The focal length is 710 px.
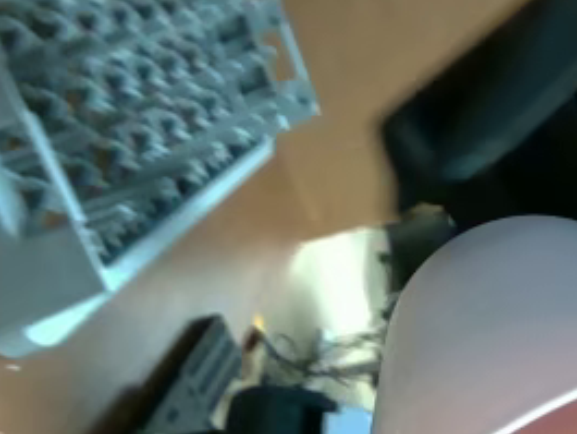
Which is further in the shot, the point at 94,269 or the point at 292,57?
the point at 292,57

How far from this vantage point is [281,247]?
3.010 ft

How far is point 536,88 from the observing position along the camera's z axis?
0.143m

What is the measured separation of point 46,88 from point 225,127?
0.233m

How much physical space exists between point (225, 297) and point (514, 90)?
0.630m

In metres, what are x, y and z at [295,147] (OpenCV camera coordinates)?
(0.011, -0.094, 0.981)

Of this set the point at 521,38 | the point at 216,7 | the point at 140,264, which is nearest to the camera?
the point at 521,38

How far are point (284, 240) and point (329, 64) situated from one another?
0.768 feet

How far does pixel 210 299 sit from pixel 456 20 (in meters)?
0.448

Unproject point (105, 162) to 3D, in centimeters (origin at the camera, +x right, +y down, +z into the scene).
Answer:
(-14.8, -4.3, 59.9)

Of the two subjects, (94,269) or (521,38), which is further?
(94,269)

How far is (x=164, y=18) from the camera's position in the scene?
688 millimetres

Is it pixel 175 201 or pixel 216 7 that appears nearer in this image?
pixel 175 201

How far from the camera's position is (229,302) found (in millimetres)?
757

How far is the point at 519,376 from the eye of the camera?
7.6cm

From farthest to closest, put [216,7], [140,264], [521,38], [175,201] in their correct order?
[216,7] → [175,201] → [140,264] → [521,38]

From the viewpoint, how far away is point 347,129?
3.121 ft

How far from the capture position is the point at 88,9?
0.597 m

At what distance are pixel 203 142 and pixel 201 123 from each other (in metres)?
0.020

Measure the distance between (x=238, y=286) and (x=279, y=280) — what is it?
113 mm

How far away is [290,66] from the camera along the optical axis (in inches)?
33.14

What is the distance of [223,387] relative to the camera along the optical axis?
26.19 inches

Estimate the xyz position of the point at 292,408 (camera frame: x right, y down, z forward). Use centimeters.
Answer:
(0.3, 12.4, 45.3)
